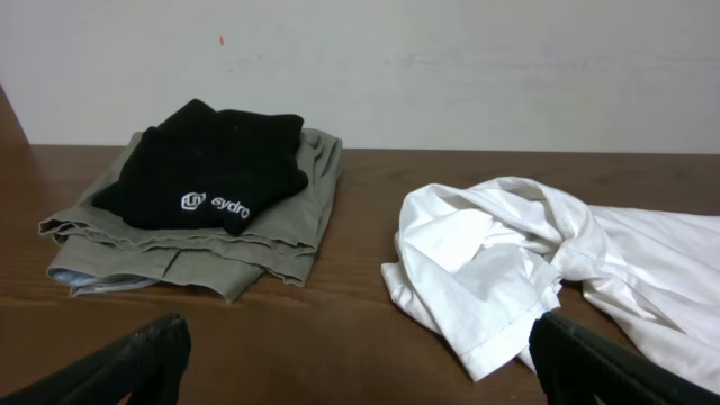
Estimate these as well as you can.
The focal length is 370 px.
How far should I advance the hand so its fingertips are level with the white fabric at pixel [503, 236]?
Around 23.3 centimetres.

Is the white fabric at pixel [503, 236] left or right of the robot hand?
Right.

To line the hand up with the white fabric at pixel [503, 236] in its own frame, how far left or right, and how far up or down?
Right by 13.7 centimetres, down by 11.3 centimetres.

